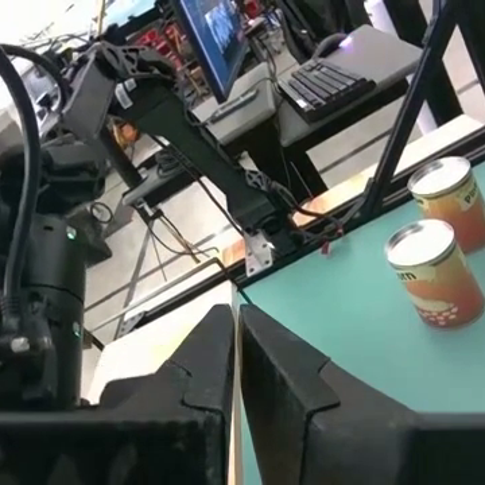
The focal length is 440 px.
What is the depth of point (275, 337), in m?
0.084
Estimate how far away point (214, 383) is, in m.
0.066
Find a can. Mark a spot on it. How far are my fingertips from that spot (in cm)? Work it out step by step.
Where the fingertips would meet: pixel (235, 322), depth ≈ 11.0 cm
Can: pixel (426, 257), depth ≈ 41.9 cm
Ahead = object depth - fingertip depth = 41.9 - 11.0 = 30.9 cm
Right of the fingertips ≈ 21.3 cm
Down from the fingertips ≈ -0.8 cm
Total distance = sqrt(ahead^2 + right^2 + down^2) = sqrt(30.9^2 + 21.3^2 + (-0.8)^2) = 37.5 cm
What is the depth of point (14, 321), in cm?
18.6
